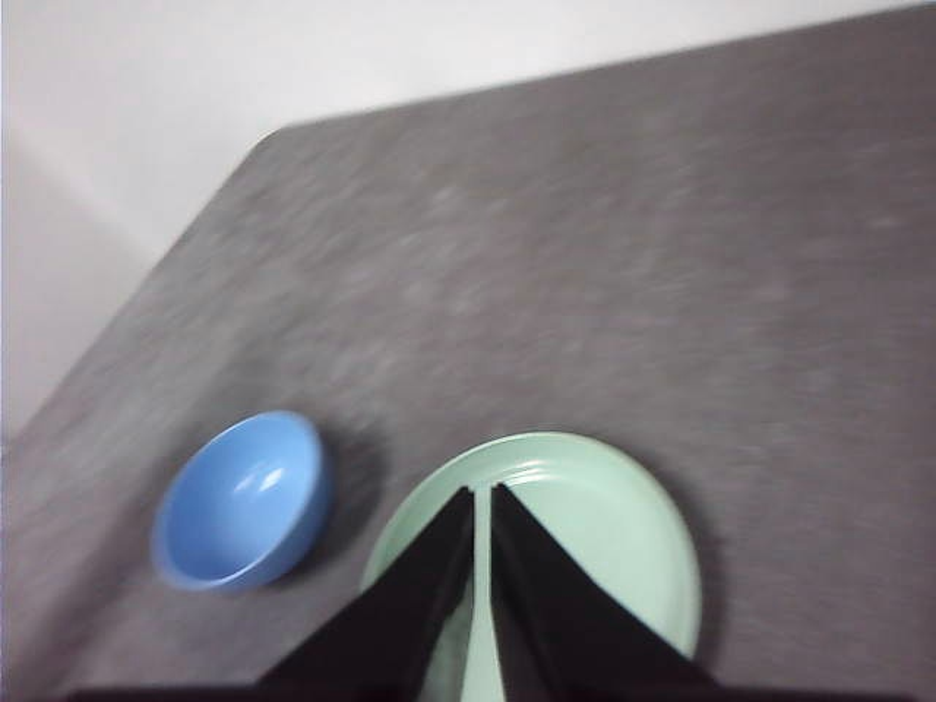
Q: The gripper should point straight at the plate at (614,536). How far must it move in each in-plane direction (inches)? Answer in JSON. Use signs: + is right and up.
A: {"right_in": 3.2, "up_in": -6.9}
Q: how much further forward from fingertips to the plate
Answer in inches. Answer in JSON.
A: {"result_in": 8.8}
